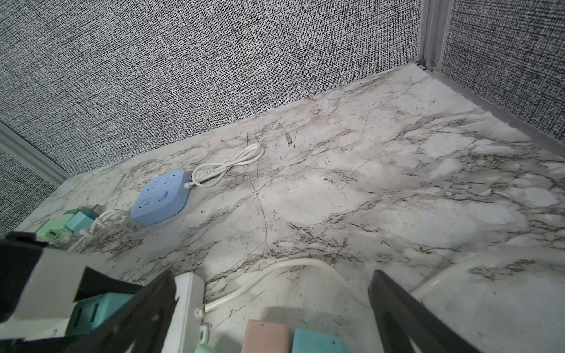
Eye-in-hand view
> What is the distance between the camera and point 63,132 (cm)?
That's 60.9 centimeters.
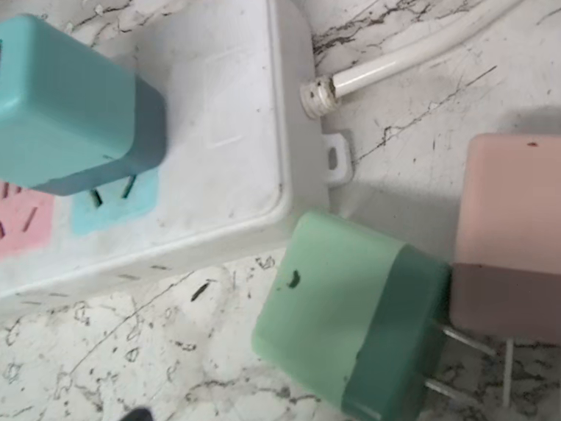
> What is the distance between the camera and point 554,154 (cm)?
That's 11.0 centimeters.
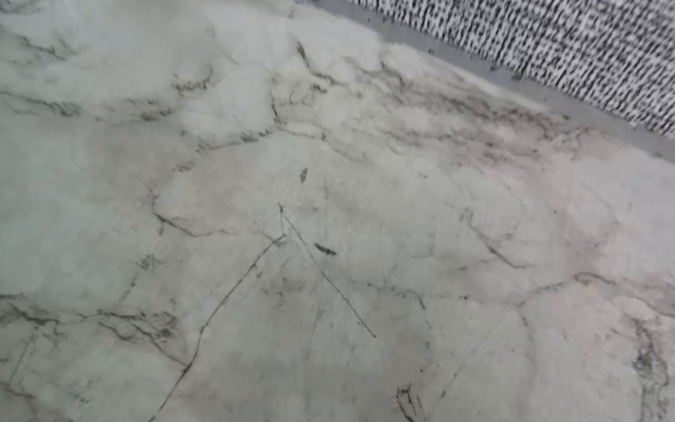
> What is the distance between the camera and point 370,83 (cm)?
That's 18.3 centimeters.
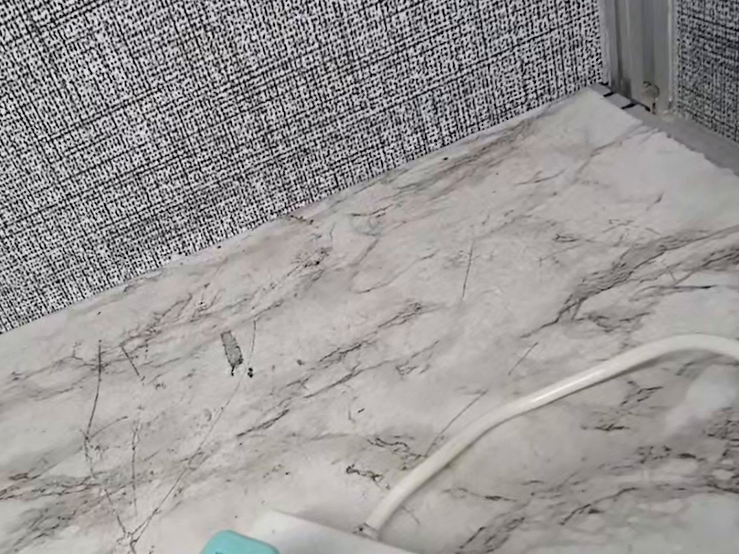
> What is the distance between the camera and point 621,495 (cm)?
That's 26.1 centimeters.
